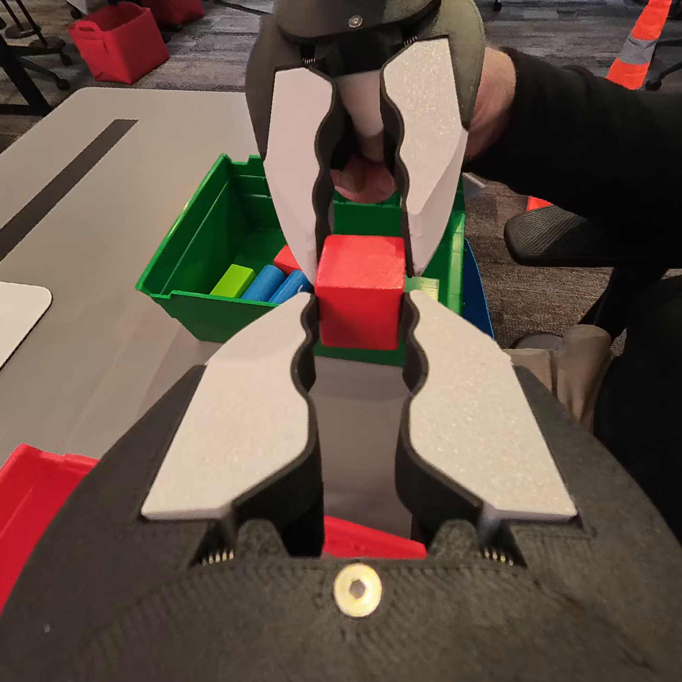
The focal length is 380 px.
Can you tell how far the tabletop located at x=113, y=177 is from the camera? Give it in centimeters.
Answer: The depth of the tabletop located at x=113, y=177 is 62.0 centimeters.
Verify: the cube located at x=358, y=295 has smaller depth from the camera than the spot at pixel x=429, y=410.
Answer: No.
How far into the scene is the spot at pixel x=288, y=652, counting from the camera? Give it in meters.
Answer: In camera coordinates, the spot at pixel x=288, y=652 has a depth of 0.046 meters.
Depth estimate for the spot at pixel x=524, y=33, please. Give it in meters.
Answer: The spot at pixel x=524, y=33 is at a depth of 2.422 meters.
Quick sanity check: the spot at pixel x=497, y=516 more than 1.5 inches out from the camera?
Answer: Yes.
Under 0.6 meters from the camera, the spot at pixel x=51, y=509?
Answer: Yes.
